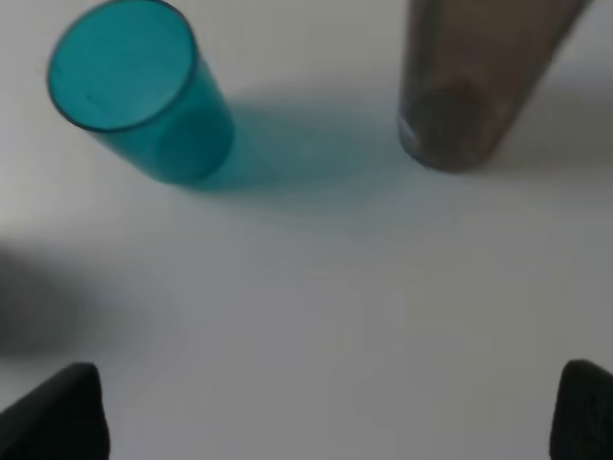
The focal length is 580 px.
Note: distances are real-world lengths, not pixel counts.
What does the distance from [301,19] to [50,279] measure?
0.718 ft

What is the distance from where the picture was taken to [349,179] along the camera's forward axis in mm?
342

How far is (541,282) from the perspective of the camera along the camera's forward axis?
32.0 cm

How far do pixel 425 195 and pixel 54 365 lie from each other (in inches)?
9.23

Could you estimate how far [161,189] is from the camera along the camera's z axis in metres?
0.35

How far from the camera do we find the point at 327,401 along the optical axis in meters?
0.32

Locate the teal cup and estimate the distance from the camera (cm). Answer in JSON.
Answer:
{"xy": [135, 92], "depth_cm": 32.9}

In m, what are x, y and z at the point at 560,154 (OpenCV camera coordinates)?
(0.142, -0.043, 0.333)

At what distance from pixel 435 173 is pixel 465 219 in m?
0.03

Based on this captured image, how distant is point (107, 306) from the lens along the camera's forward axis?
13.43 inches

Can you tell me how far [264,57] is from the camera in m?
0.36

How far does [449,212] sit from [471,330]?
0.07m

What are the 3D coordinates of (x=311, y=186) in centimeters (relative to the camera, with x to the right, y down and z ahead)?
(0.2, -2.6, 34.3)

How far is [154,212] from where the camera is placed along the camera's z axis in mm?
349

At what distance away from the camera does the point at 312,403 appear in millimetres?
318
